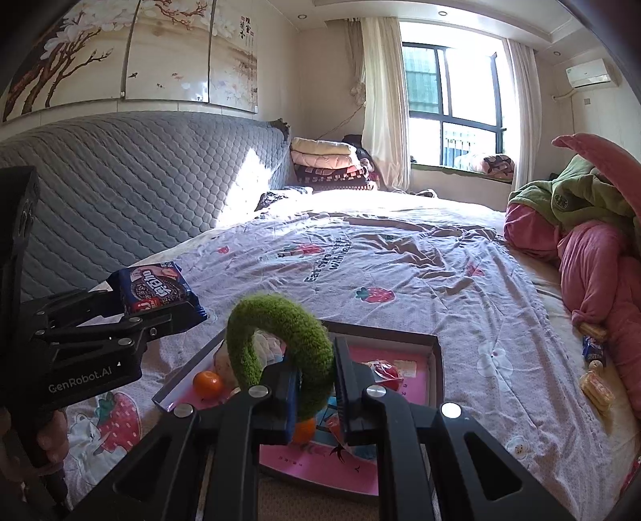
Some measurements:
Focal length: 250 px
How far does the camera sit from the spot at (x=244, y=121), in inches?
51.3 in from the camera.
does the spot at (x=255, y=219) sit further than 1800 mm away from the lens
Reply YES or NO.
NO
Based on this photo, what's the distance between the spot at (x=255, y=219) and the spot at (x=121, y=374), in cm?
96.2 cm
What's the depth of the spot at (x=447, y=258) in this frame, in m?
I'd estimate 0.591 m.
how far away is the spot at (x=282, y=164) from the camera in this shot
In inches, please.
62.8 in or so.
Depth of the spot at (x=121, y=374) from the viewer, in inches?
The camera is 3.0 in from the spot at (x=121, y=374).
